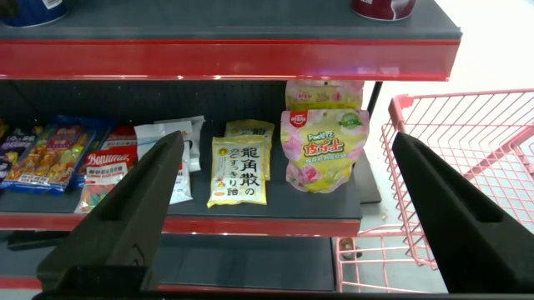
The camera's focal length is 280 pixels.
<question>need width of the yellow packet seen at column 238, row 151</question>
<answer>11.8 centimeters wide.</answer>
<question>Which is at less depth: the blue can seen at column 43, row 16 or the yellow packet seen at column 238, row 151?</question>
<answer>The nearer one is the blue can.</answer>
